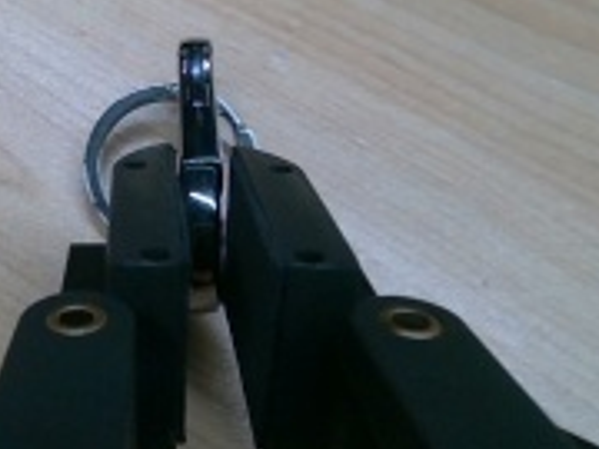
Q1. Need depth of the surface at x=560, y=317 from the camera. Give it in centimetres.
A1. It's roughly 13 centimetres from the lens.

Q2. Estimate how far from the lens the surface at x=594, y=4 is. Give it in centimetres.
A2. Around 16 centimetres.

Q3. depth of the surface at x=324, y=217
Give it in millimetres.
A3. 86 millimetres, roughly.

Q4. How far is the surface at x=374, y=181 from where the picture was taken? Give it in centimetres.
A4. 13 centimetres.

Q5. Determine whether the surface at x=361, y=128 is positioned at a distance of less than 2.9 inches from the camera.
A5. No.

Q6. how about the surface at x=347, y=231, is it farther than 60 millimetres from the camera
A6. Yes.

